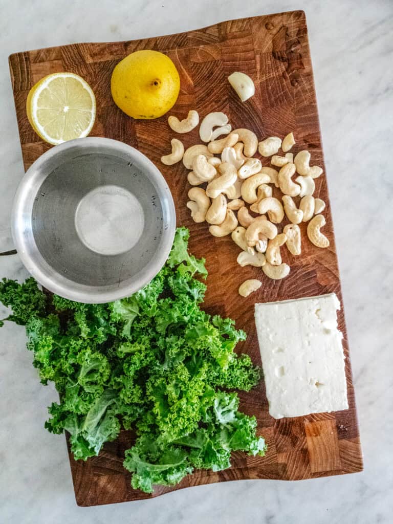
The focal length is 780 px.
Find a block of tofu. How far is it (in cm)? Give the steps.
Position in the image: (302, 355)
Opposite edges: (295, 300), (309, 412)
Size in pixels = sqrt((309 - 295)**2 + (412 - 300)**2) = 113 px
True size ~ 9.8 cm
Depth = focal length * true size / size in pixels = 780 * 9.8 / 113 = 67.6 cm
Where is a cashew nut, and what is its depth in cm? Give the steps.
Position in the image: (222, 180)
Opposite edges: (210, 196), (234, 166)
Size in pixels = sqrt((234 - 210)**2 + (196 - 166)**2) = 38 px
True size ~ 3.4 cm
Depth = focal length * true size / size in pixels = 780 * 3.4 / 38 = 69.8 cm
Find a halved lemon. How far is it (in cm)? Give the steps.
Position in the image: (61, 107)
Opposite edges: (53, 145), (68, 72)
Size in pixels = sqrt((68 - 53)**2 + (145 - 72)**2) = 75 px
True size ~ 6.2 cm
Depth = focal length * true size / size in pixels = 780 * 6.2 / 75 = 64.5 cm
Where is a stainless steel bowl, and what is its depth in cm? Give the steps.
Position in the image: (93, 220)
Opposite edges: (75, 140), (110, 301)
Size in pixels = sqrt((110 - 75)**2 + (301 - 140)**2) = 165 px
True size ~ 13.1 cm
Depth = focal length * true size / size in pixels = 780 * 13.1 / 165 = 61.9 cm
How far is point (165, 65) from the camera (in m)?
0.649
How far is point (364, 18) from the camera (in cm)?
72.1
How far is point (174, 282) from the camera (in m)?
0.653
